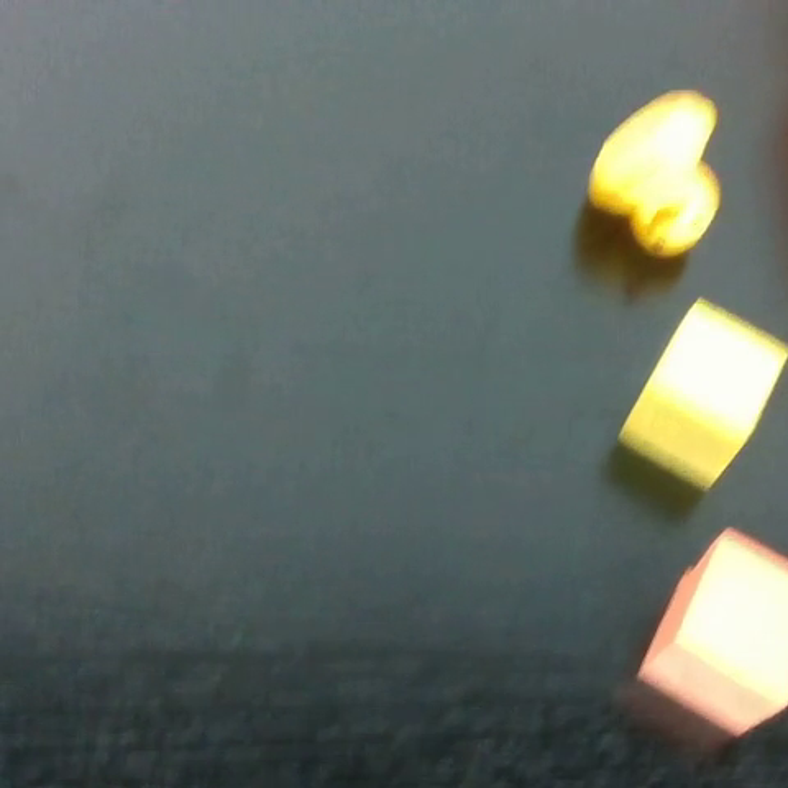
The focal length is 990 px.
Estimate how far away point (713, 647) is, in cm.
27.6
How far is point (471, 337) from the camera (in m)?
0.361
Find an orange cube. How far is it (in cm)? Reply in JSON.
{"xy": [731, 649], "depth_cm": 27.7}
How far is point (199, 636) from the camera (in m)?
0.295
